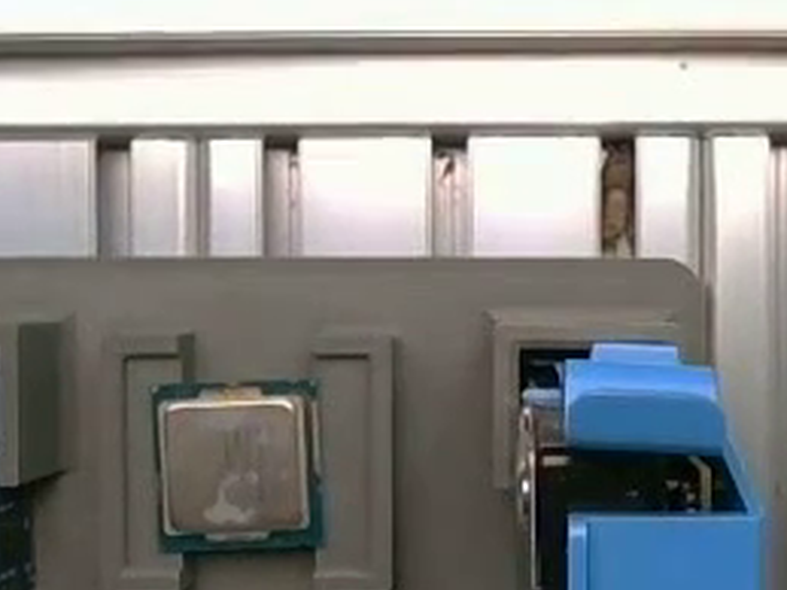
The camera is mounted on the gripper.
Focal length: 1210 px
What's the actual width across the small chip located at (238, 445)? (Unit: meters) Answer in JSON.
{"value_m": 0.033}
